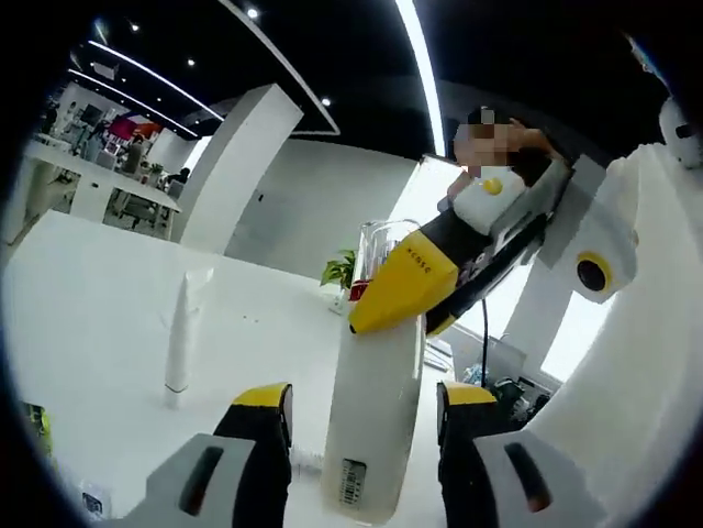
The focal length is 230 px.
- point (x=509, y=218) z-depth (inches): 3.1
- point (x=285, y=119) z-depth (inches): 88.8
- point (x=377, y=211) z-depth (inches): 104.3
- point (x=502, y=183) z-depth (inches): 3.1
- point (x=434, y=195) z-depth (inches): 99.0
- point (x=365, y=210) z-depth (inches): 106.2
